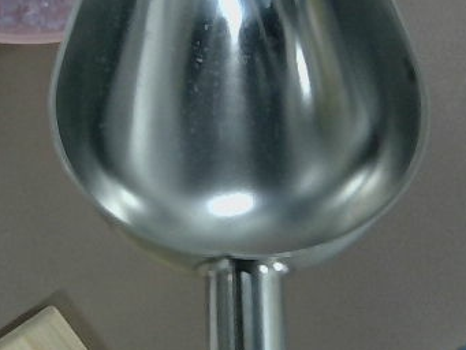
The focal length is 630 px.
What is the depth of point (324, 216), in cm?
12.3
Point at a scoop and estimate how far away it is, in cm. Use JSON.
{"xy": [238, 104], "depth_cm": 12.4}
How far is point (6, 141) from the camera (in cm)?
35.5
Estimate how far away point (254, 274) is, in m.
0.114
